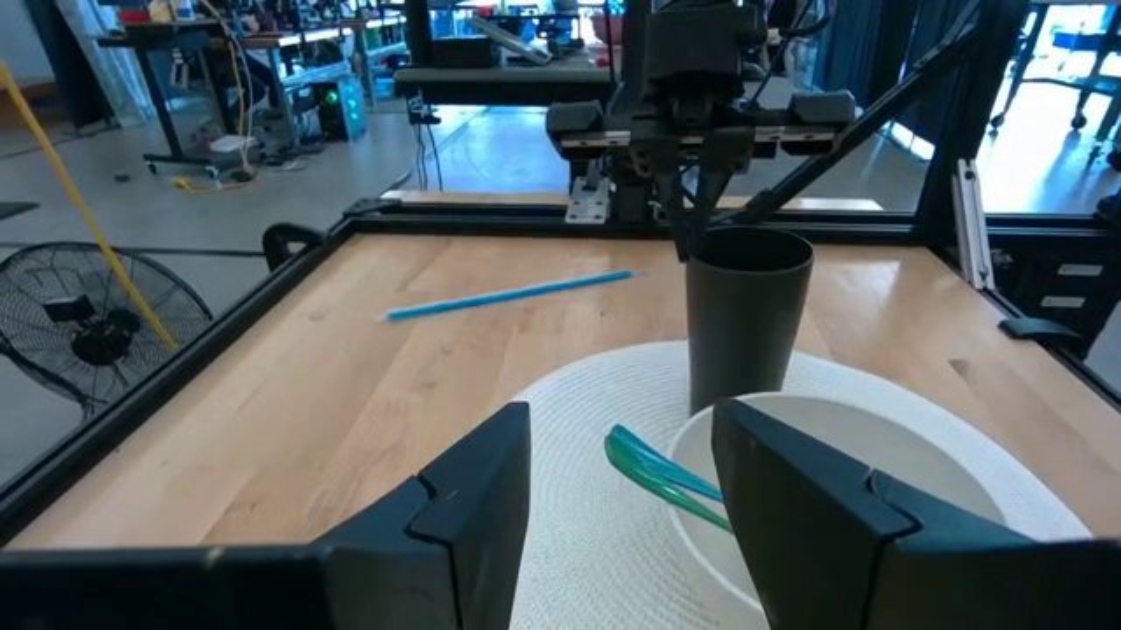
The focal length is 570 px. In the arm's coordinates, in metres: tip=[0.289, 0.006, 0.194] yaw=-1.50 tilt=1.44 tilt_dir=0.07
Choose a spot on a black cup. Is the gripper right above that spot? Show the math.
Black cup: pixel (745, 254)
Where the gripper would land: below the picture
Error right in the picture ≈ 0.108 m
Error up in the picture ≈ 0.269 m
Picture right, in the arm's axes = (cos(yaw), sin(yaw)) = (cos(-1.50), sin(-1.50)) = (0.071, -0.997)
Picture up, in the arm's axes = (-sin(yaw), cos(yaw)) = (0.997, 0.071)
Move = error right · picture right + error up · picture up = 0.108 · (0.071, -0.997) + 0.269 · (0.997, 0.071) = (0.276, -0.089) m
Goal = tip + move = (0.289, 0.006) + (0.276, -0.089) = (0.565, -0.083) m
Length of the move = √(0.276² + (-0.089)²) = 0.290 m
Lined up (within 0.02 m)? 0.290 ≥ 0.02, so no
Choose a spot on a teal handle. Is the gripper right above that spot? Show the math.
Teal handle: pixel (624, 461)
Where the gripper would land: below the picture
Error right in the picture ≈ 0.016 m
Error up in the picture ≈ 0.108 m
Picture right, in the arm's axes = (cos(yaw), sin(yaw)) = (cos(-1.50), sin(-1.50)) = (0.071, -0.997)
Picture up, in the arm's axes = (-sin(yaw), cos(yaw)) = (0.997, 0.071)
Move = error right · picture right + error up · picture up = 0.016 · (0.071, -0.997) + 0.108 · (0.997, 0.071) = (0.109, -0.008) m
Goal = tip + move = (0.289, 0.006) + (0.109, -0.008) = (0.398, -0.002) m
Length of the move = √(0.109² + (-0.008)²) = 0.109 m
Lined up (within 0.02 m)? 0.109 ≥ 0.02, so no
